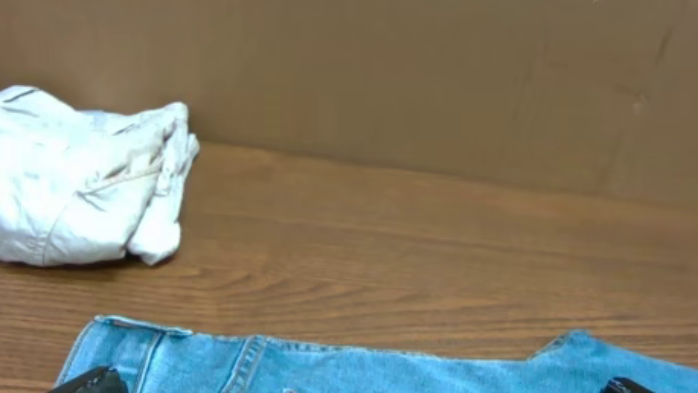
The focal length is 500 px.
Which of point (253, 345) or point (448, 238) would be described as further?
point (448, 238)

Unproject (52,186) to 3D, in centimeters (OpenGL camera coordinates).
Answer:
(-21.8, 0.7, -37.1)

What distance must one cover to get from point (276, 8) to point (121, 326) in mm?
372

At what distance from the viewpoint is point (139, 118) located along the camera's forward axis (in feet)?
1.827

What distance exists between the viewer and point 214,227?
0.454 metres

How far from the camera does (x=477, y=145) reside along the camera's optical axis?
62.3 cm

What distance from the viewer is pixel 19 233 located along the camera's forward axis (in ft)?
1.129

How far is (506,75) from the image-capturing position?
1.907ft

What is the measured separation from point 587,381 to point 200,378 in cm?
26.5

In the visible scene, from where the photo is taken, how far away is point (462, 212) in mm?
552

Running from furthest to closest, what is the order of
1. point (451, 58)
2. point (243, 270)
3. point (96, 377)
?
point (451, 58) → point (243, 270) → point (96, 377)

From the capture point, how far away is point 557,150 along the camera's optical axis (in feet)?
2.051

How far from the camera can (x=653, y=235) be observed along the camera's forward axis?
57.2 centimetres

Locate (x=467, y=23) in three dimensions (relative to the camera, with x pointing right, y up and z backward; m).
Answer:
(0.132, 0.192, -0.554)

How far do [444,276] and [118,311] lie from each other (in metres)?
0.262

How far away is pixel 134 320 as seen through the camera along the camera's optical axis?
33.2 centimetres

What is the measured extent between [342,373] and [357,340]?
3.9 centimetres

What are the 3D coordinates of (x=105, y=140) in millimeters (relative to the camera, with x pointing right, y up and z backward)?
(-224, 51, -465)

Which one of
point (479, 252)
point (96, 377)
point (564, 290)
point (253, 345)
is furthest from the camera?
point (479, 252)

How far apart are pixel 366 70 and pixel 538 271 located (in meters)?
0.294

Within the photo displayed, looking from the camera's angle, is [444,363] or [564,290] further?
[564,290]

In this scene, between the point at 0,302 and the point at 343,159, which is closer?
the point at 0,302

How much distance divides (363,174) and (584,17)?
30.4 cm
